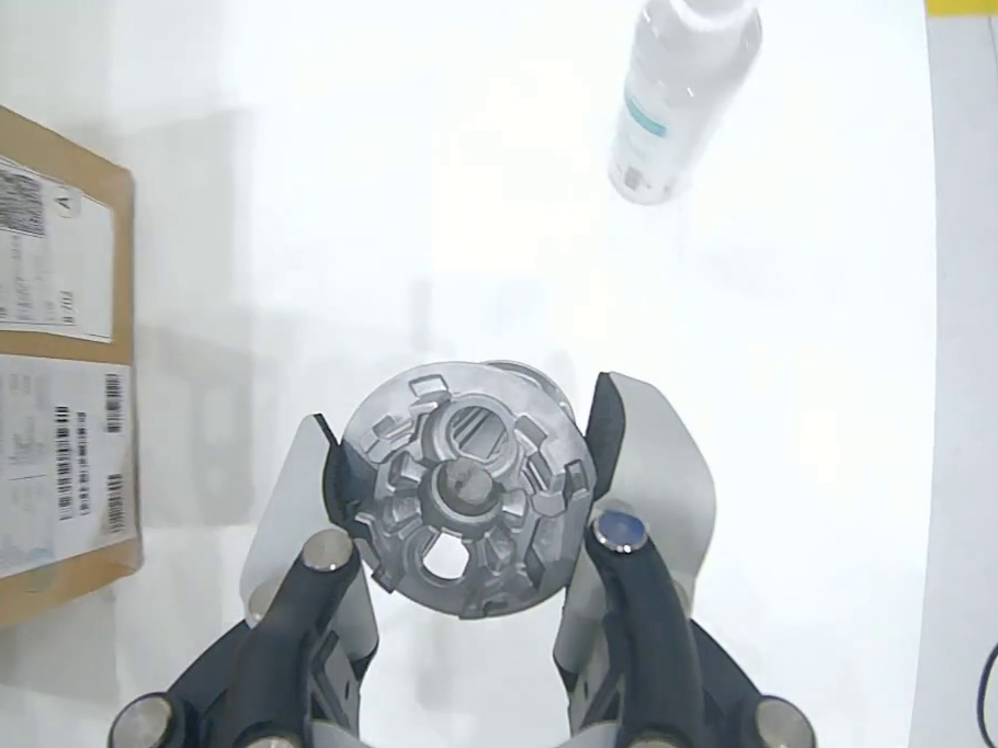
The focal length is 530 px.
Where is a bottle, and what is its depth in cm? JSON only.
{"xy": [700, 30], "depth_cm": 13.9}
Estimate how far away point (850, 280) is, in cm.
24.0
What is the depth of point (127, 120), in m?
0.297
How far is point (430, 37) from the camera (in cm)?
26.7
